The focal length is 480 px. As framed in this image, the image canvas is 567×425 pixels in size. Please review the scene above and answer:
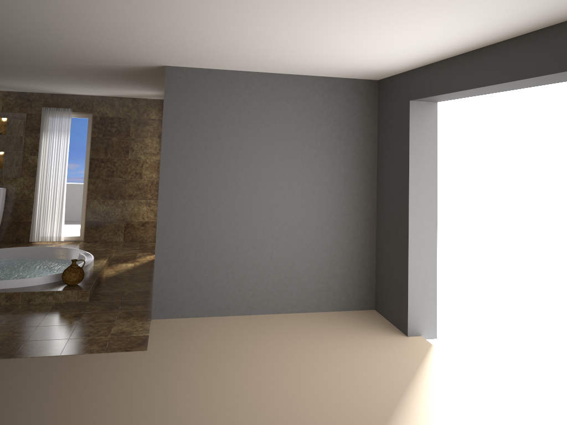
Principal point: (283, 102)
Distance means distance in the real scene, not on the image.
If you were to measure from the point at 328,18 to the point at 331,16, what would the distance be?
0.04 meters

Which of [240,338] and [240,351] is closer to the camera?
[240,351]

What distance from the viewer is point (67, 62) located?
4.92 meters

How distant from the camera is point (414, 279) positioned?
449 cm

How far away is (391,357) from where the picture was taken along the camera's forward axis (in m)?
3.97

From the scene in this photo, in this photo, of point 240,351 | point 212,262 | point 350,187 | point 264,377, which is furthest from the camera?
point 350,187

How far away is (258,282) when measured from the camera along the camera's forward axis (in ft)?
16.1

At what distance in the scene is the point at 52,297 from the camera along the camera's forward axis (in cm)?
503

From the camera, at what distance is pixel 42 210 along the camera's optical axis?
313 inches

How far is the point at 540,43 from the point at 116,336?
4106 millimetres

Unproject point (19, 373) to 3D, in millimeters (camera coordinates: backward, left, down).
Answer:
(-3488, 1927, 1979)

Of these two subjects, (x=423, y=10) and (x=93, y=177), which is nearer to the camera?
(x=423, y=10)

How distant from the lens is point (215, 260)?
15.8 ft

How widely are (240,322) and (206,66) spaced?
2.54 metres

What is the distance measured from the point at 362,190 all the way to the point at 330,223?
20.0 inches

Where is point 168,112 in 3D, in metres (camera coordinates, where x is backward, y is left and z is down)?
(-4.85, 1.17, 0.10)

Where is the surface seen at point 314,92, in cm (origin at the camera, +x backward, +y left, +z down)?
(-521, -34, -11)

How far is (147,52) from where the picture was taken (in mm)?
4229

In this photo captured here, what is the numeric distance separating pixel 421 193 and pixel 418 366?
1469 millimetres

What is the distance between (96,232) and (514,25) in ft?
24.4

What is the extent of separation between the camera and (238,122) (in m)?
5.00

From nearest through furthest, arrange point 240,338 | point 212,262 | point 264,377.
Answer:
point 264,377 → point 240,338 → point 212,262

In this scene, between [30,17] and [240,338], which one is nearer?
[30,17]
